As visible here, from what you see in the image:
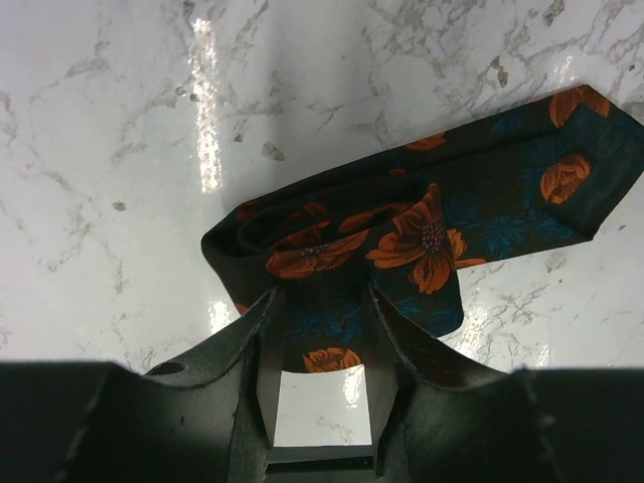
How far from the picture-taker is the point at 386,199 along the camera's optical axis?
0.171m

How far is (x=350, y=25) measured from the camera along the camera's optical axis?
150mm

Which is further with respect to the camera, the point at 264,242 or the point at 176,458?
the point at 264,242

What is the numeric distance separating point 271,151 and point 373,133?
0.149ft

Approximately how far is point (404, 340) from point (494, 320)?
0.559ft

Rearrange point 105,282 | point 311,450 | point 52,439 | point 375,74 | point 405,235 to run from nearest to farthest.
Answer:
point 52,439
point 405,235
point 375,74
point 105,282
point 311,450

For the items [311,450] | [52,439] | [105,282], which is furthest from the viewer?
[311,450]

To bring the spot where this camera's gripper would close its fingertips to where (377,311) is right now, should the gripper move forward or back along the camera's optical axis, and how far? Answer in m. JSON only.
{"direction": "back", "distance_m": 0.037}

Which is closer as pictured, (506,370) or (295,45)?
(295,45)

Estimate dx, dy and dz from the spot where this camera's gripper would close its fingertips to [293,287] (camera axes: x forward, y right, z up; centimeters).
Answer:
(-0.5, -1.1, 0.2)

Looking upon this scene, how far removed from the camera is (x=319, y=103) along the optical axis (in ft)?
0.538

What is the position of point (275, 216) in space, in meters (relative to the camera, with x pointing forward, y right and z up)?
(0.169, -0.022, 0.011)

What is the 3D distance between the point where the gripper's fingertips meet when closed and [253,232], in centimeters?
4.0

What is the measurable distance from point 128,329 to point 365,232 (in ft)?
0.510

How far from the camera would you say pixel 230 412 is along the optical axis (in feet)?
0.202

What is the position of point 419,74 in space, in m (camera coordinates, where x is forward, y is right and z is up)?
(0.162, 0.038, 0.069)

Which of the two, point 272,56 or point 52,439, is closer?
point 52,439

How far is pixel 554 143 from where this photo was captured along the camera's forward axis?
17.0cm

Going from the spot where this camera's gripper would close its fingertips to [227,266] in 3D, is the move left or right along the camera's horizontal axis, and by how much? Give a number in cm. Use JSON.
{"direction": "left", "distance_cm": 3.6}

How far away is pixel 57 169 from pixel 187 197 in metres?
0.054

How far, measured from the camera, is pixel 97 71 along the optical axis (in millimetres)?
150

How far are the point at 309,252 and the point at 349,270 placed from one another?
0.053 ft

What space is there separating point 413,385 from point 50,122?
0.173 meters

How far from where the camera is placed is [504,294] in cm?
22.8

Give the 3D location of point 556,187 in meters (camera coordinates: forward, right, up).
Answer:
(0.177, 0.103, 0.025)

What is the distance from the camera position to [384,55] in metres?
0.157

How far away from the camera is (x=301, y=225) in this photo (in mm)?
163
